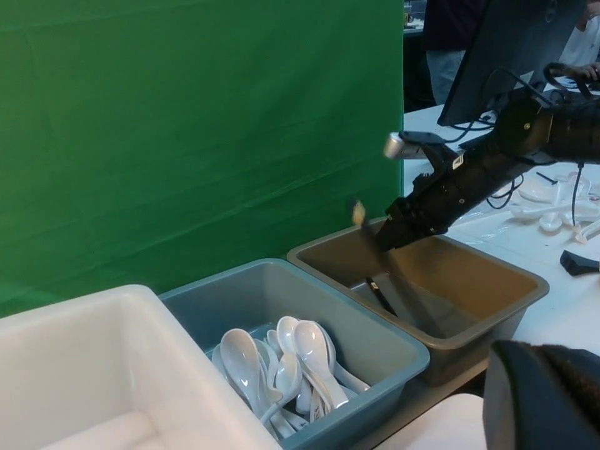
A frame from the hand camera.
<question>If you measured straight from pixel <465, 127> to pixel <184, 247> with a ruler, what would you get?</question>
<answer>124.2 centimeters</answer>
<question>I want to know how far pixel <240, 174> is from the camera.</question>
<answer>73.9 centimeters</answer>
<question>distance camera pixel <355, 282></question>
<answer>89.4 centimeters</answer>
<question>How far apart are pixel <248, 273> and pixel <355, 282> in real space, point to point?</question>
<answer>20.3 centimeters</answer>
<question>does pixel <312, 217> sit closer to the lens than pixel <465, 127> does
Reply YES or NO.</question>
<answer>YES</answer>
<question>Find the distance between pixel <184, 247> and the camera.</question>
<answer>71.8 centimeters</answer>
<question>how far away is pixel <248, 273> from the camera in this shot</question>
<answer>77.0 centimeters</answer>
